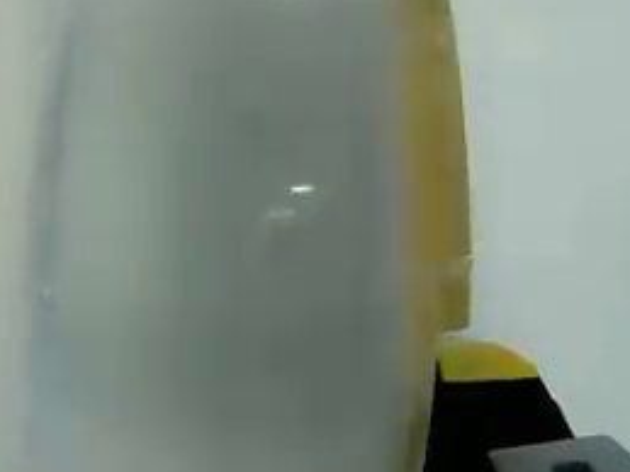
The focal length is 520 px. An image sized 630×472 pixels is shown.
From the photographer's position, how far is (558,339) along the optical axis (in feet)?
0.539

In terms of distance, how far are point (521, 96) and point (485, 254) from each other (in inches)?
2.10

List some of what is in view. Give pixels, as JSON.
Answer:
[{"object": "clear container", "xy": [188, 203]}]

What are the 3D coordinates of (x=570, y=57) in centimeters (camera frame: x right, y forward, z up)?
(9.8, 16.6, 5.6)

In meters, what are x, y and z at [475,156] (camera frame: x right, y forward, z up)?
(0.054, 0.164, 0.023)

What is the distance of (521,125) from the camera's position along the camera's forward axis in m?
0.164

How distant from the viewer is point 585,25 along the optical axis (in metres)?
0.166

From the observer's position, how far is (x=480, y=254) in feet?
0.536

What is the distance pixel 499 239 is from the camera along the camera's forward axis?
0.164 meters

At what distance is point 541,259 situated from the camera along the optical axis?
164 millimetres

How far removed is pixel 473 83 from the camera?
164 mm

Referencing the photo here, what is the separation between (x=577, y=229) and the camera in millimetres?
165
